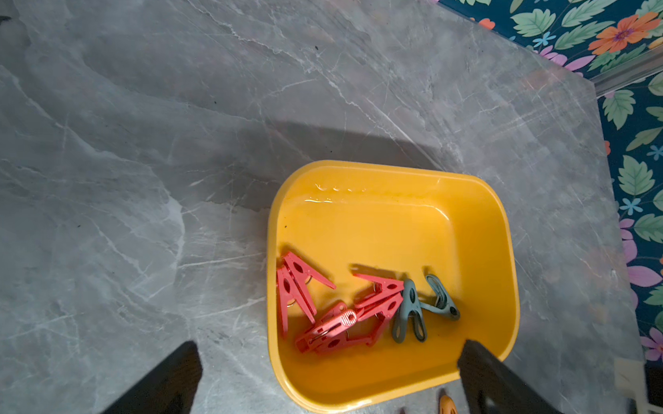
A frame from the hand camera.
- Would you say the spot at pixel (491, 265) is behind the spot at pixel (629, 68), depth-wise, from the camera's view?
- No.
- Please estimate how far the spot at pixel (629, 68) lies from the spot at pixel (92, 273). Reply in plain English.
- Straight-line distance, the spot at pixel (629, 68) to the spot at pixel (92, 273): 904 mm.
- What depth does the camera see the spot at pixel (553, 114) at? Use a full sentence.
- The spot at pixel (553, 114) has a depth from the camera of 468 mm.
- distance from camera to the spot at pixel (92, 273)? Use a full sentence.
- The distance from the camera to the spot at pixel (92, 273) is 192 mm.
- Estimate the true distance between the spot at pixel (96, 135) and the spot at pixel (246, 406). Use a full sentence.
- Measured point to point, the spot at pixel (96, 135) and the spot at pixel (246, 406) are 227 mm apart.
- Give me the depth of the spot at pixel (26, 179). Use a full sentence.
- Seen from the camera, the spot at pixel (26, 179) lies at a depth of 186 mm.
